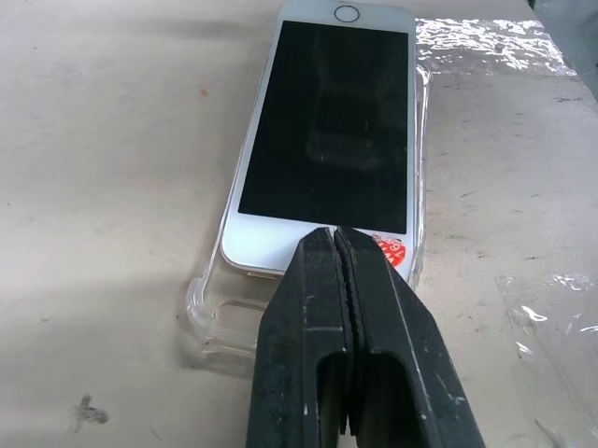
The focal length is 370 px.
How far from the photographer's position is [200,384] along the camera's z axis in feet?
0.301

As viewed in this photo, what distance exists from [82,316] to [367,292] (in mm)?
80

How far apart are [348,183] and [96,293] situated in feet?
0.264

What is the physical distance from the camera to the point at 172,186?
0.408 ft

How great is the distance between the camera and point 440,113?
0.481ft

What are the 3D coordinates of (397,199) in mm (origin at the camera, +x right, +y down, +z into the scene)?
(30, -8, 115)

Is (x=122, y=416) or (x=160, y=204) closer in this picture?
(x=122, y=416)

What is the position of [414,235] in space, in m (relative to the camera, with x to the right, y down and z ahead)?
(0.034, 0.003, 0.110)

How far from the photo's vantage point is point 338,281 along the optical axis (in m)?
0.071

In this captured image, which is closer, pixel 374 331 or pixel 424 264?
pixel 374 331

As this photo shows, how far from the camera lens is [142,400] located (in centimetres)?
9.0

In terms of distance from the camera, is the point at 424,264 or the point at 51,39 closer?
the point at 424,264

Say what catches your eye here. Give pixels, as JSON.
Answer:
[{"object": "clear plastic phone case", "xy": [211, 312]}]

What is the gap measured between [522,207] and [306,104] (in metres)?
0.081

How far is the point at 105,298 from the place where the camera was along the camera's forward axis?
0.340 feet

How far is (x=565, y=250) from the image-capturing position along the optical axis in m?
0.114

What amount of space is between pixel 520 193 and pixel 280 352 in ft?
0.354

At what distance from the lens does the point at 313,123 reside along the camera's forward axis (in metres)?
0.126
